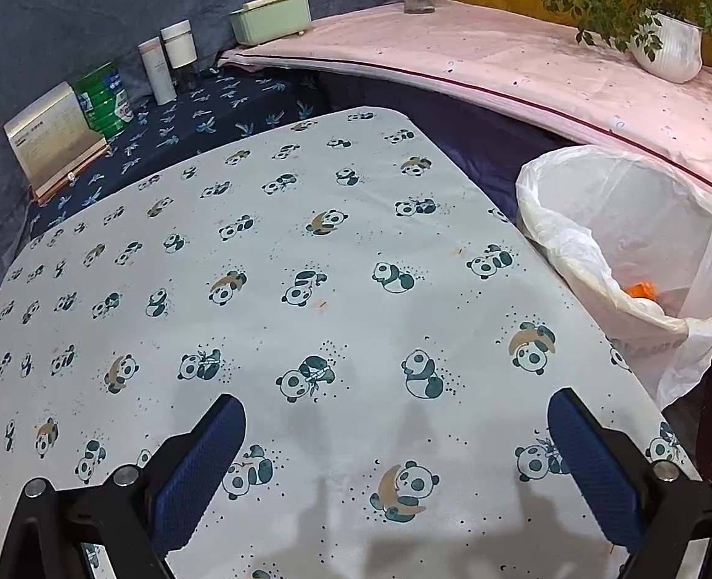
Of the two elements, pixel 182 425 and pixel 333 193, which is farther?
pixel 333 193

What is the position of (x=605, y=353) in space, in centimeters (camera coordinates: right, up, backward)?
(15.8, -4.2, -20.2)

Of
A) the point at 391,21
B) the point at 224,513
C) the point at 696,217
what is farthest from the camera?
the point at 391,21

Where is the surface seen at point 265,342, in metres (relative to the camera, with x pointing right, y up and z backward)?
(-0.063, -0.036, -0.255)

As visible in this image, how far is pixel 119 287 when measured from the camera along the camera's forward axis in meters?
0.325

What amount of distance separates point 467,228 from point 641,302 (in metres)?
0.149

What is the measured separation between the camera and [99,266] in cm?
35.6

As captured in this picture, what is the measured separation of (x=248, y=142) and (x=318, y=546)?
1.543 feet

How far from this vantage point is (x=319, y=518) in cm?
17.4

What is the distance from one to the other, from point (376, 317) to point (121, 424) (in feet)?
0.676

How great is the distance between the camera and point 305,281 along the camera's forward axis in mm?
284

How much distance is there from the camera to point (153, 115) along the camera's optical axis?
0.792m

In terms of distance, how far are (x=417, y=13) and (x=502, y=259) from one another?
3.428 ft

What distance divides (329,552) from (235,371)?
13.2 cm

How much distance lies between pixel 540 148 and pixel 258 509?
61.3 cm

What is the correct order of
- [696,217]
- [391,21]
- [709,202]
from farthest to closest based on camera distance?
[391,21] → [696,217] → [709,202]

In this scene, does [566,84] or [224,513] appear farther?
[566,84]

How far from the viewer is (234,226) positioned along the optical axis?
13.74 inches

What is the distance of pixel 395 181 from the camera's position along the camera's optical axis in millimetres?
356

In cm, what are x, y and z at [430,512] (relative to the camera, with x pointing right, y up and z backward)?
(3.5, -11.5, -16.7)

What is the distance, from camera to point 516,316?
0.763 feet

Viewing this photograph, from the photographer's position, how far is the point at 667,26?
384mm
